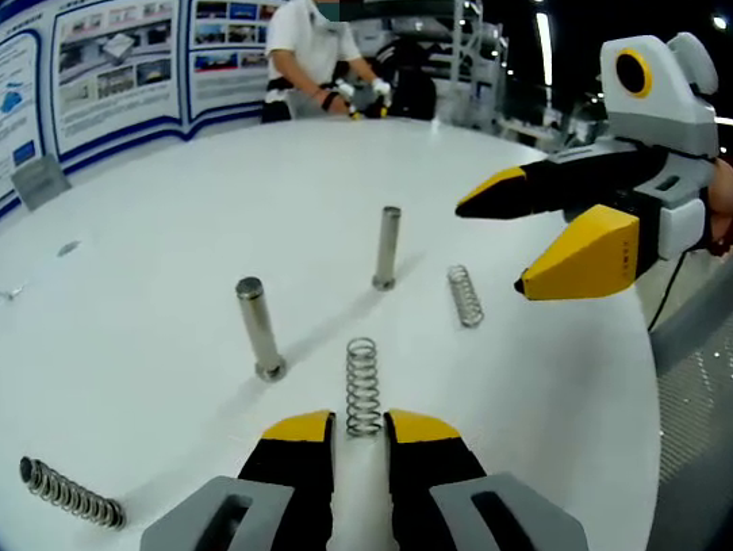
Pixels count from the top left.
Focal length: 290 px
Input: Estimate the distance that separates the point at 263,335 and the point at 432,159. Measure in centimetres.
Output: 55.3 cm
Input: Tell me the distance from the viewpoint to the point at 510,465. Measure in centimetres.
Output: 10.3 cm
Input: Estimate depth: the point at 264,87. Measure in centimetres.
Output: 198.1 cm
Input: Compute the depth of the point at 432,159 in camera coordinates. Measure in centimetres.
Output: 56.3 cm
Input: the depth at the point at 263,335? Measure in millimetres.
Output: 119 mm
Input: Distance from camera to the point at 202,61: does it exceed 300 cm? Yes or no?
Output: No
